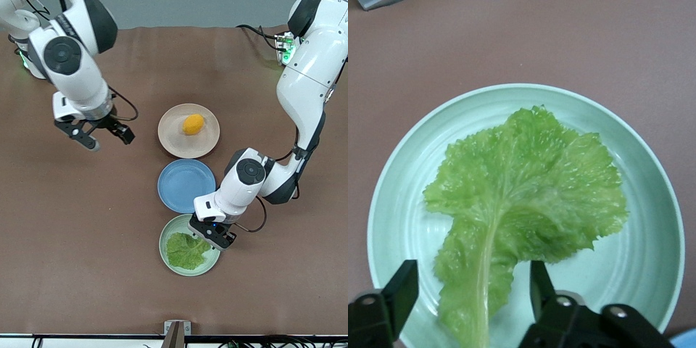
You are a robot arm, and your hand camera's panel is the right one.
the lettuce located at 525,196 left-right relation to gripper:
right
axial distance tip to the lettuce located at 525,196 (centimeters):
2
